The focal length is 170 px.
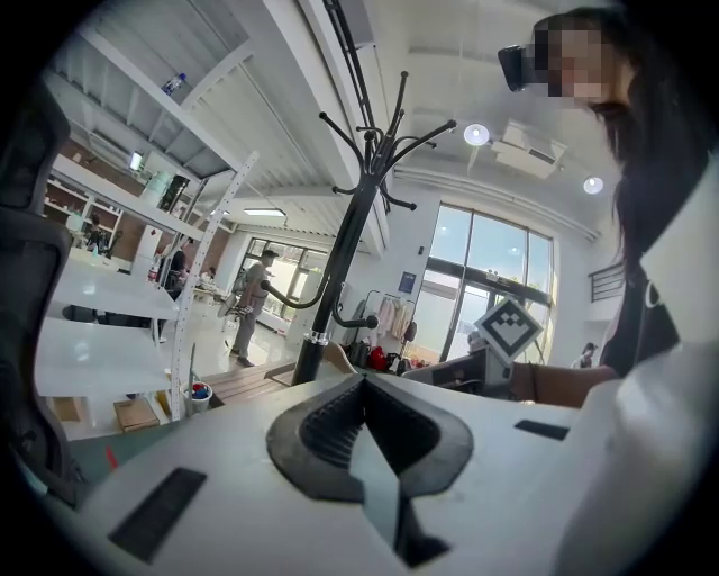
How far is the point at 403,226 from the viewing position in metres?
3.890

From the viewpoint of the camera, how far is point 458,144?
300.6 cm

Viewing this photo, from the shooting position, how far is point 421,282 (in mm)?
3662

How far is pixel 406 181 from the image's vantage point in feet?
13.500

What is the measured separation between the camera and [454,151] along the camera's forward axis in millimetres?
3239

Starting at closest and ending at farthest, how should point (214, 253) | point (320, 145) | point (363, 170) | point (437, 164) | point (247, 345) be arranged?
1. point (363, 170)
2. point (320, 145)
3. point (247, 345)
4. point (437, 164)
5. point (214, 253)

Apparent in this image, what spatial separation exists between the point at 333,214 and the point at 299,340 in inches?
106.75

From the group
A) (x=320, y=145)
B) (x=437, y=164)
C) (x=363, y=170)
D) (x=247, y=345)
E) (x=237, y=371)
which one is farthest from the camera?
(x=437, y=164)

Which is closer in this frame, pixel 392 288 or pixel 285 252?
pixel 392 288

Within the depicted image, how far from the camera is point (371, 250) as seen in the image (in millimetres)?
3690

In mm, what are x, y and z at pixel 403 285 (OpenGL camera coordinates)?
(924, 97, -3653)

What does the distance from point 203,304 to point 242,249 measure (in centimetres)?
212.9

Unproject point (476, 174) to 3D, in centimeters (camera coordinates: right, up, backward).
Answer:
(288.2, 287.6, -329.1)

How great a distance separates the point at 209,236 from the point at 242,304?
1842 mm

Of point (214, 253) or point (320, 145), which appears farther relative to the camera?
point (214, 253)

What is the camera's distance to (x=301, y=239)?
178.29 inches

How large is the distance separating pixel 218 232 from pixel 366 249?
4492 mm

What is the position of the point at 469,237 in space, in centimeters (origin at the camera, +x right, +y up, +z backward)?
(268.9, 129.8, -375.2)

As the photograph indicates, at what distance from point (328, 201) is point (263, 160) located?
123.6cm

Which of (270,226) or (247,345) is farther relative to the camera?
(270,226)

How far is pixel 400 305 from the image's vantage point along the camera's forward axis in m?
3.421

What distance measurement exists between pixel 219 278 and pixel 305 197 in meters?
4.021

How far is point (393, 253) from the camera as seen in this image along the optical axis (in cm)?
382.5
